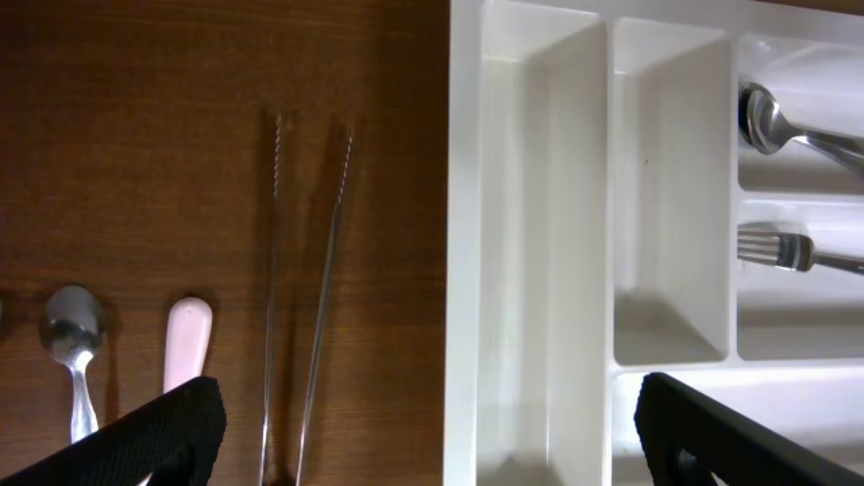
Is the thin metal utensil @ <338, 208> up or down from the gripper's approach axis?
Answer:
down
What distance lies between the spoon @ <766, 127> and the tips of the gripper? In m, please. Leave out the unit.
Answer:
0.324
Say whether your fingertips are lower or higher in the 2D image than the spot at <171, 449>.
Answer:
higher
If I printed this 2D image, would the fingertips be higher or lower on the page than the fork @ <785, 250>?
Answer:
lower
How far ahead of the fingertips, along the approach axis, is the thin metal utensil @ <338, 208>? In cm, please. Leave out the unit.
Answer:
17.3
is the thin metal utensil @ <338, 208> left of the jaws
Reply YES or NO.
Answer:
YES
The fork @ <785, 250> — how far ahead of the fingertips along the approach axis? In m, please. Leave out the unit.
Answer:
0.198
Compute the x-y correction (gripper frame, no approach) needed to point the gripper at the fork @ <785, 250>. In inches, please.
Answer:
right by 9.6, down by 2.5
